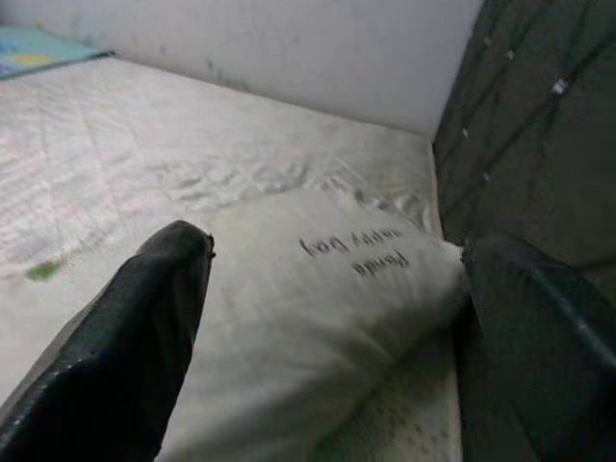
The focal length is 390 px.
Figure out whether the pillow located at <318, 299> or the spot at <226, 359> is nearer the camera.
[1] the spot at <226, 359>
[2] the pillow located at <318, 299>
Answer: 1
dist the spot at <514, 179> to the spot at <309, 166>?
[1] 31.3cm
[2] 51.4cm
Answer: 2
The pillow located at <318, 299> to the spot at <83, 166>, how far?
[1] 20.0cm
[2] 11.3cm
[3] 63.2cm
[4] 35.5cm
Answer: 3
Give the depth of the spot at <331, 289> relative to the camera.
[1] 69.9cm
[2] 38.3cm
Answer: 2
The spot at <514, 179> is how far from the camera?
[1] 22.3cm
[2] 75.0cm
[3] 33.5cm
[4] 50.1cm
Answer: 4
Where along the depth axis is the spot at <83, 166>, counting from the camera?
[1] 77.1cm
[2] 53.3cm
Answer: 1
